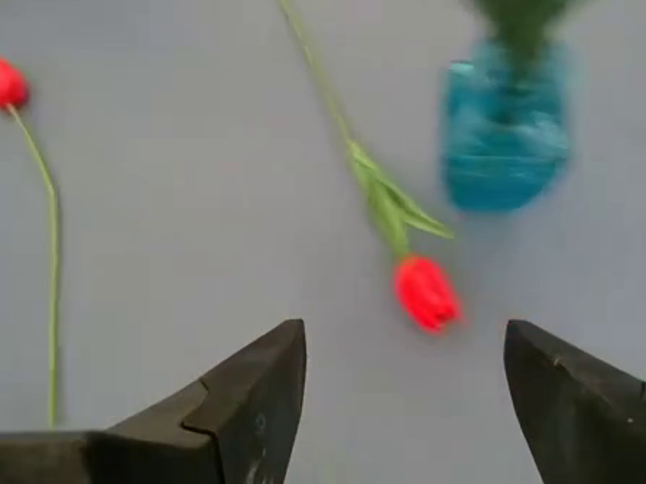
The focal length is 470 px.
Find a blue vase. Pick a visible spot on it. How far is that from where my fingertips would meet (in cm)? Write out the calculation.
Where the fingertips would meet: at (411, 340), depth: about 10.9 cm
Blue vase: at (505, 132), depth: about 24.5 cm
Forward = object depth - fingertip depth = 24.5 - 10.9 = 13.6 cm
Right of the fingertips: about 6.2 cm
Down from the fingertips: about -8.6 cm
Distance = sqrt(forward^2 + right^2 + down^2) = sqrt(13.6^2 + 6.2^2 + (-8.6)^2) = 17.2 cm
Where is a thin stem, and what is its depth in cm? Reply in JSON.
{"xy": [13, 110], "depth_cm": 41.3}
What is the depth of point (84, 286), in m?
0.356
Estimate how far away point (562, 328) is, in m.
0.307
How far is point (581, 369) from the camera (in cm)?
7.9
